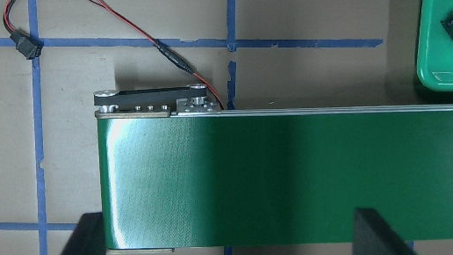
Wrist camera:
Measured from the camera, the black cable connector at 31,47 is 48 cm away.
